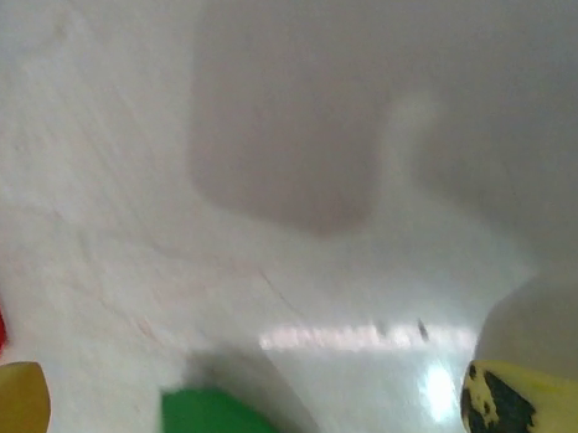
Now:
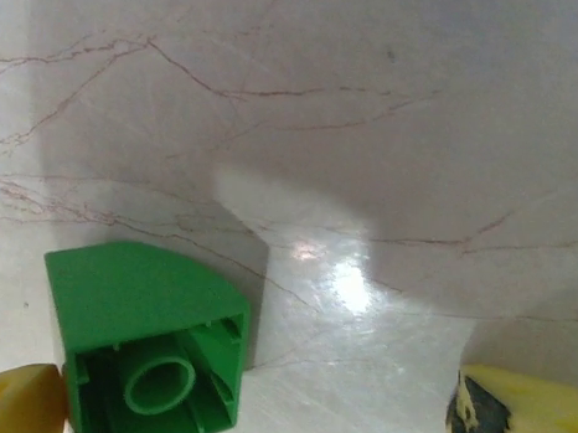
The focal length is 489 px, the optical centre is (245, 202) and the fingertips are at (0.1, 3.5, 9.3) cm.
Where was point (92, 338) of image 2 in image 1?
out of view
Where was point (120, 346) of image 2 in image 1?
out of view
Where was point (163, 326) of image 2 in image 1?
out of view
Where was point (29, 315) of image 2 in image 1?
[136, 415]
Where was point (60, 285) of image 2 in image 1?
[169, 427]
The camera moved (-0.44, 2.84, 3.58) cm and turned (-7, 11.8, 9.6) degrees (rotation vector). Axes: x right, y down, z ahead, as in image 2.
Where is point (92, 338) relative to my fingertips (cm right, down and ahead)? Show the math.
Match in image 1: out of view, so can't triangulate
Estimated depth ≈ 7.5 cm
Right of the camera = (x − centre x) × depth ÷ focal length = (92 − 245) × 7.5 ÷ 489 = -2.3 cm
Down from the camera = (y − centre y) × depth ÷ focal length = (338 − 202) × 7.5 ÷ 489 = 2.1 cm
Offset = (right, down, depth) − fingertips = (-2.3, 2.1, 7.5) − (0.1, 3.5, 9.3) = (-2.4, -1.4, -1.8) cm
Between the fingers? no
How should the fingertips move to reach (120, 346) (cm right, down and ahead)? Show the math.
Match in image 1: out of view, so can't triangulate
Estimated depth ≈ 8.3 cm
Right of the camera = (x − centre x) × depth ÷ focal length = (120 − 245) × 8.3 ÷ 489 = -2.1 cm
Down from the camera = (y − centre y) × depth ÷ focal length = (346 − 202) × 8.3 ÷ 489 = 2.4 cm
Offset = (right, down, depth) − fingertips = (-2.1, 2.4, 8.3) − (0.1, 3.5, 9.3) = (-2.2, -1.1, -1.0) cm
Between the fingers? maybe
